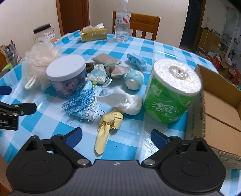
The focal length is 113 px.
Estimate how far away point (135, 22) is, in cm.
71.5
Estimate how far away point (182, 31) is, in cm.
140.1
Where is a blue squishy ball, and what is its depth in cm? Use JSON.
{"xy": [134, 79], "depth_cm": 24.3}
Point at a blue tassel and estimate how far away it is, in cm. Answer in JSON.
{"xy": [82, 101], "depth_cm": 21.4}
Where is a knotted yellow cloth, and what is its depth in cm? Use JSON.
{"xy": [109, 123], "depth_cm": 19.5}
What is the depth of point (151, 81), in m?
0.181
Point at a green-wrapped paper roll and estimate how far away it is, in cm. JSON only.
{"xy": [171, 90], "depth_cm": 15.0}
